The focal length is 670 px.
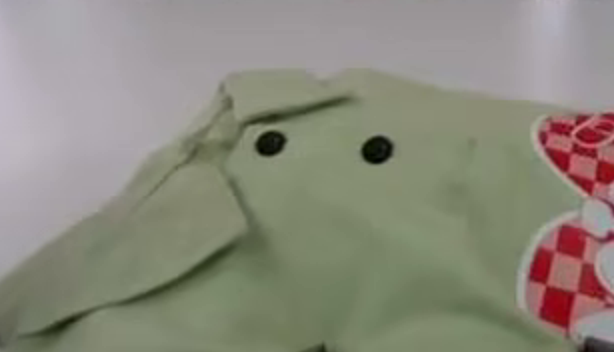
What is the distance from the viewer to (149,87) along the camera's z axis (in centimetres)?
48.3

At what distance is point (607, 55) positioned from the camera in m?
0.419

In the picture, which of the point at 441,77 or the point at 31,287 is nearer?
the point at 31,287

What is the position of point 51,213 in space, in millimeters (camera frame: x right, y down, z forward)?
(-127, 20, 368)

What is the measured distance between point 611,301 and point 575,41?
0.915 feet

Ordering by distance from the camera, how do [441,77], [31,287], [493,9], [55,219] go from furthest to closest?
[493,9] > [441,77] > [55,219] > [31,287]

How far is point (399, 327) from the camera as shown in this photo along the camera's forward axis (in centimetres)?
22.8

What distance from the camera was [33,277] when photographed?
277 mm

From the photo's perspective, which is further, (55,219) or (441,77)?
(441,77)

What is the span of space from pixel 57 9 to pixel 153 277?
18.33 inches

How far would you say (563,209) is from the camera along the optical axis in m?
0.246

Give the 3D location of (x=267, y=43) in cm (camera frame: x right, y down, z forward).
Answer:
(-2.7, -9.9, 51.8)

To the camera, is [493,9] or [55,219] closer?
[55,219]

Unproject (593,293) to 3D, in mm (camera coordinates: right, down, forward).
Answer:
(100, 41, 218)

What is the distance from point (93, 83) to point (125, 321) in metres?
0.297

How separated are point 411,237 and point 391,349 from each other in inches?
1.68

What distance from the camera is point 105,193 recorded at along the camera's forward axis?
37.7cm

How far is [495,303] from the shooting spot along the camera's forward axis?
0.222 metres

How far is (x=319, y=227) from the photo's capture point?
260mm

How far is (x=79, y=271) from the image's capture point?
0.265 m

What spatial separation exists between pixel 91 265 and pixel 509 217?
15.8 cm

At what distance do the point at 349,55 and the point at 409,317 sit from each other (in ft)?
0.925

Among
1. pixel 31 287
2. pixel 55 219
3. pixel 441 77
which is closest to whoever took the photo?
pixel 31 287
